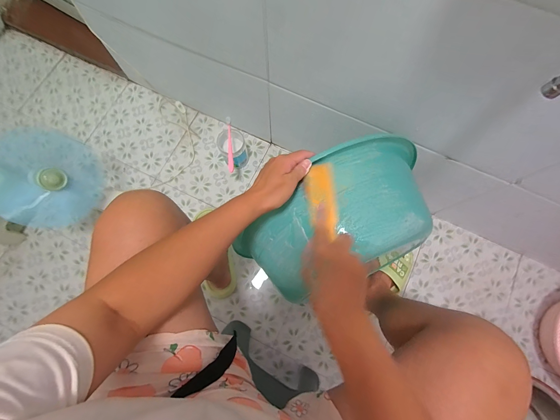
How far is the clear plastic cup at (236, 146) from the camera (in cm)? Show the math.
Edge pixels: (235, 128), (235, 168)
True size across the view ~ 13.3 cm
Size in pixels = 168 - 128 = 40 px
Focal length ~ 250 px
Depth = focal length * true size / size in pixels = 250 * 13.3 / 40 = 83.1 cm
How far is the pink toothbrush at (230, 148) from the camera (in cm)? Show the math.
Edge pixels: (227, 118), (231, 172)
True size across the view ~ 16.5 cm
Size in pixels = sqrt((231 - 227)**2 + (172 - 118)**2) = 54 px
Depth = focal length * true size / size in pixels = 250 * 16.5 / 54 = 76.4 cm
